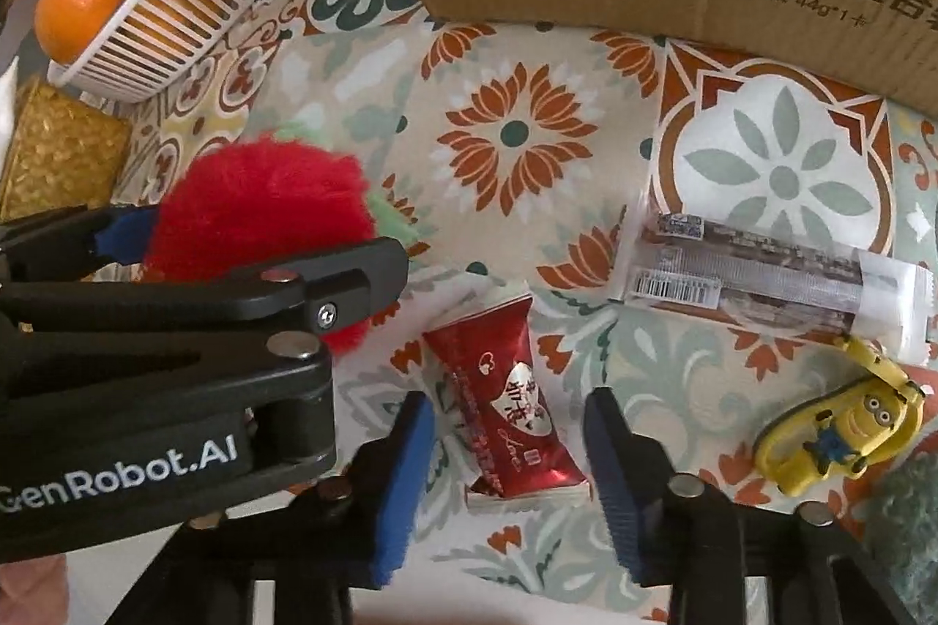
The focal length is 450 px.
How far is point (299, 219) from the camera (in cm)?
10.0
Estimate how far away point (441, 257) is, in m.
0.148
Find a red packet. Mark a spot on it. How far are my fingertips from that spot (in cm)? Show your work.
Where the fingertips would meet: pixel (510, 409), depth ≈ 12.9 cm
Red packet: pixel (485, 347), depth ≈ 12.3 cm
Forward = object depth − fingertip depth = 12.3 − 12.9 = -0.6 cm
Right of the fingertips ≈ -0.7 cm
Down from the fingertips ≈ -1.9 cm
Straight-line distance = √(forward² + right² + down²) = √((-0.6)² + (-0.7)² + (-1.9)²) = 2.1 cm
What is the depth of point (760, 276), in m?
0.109
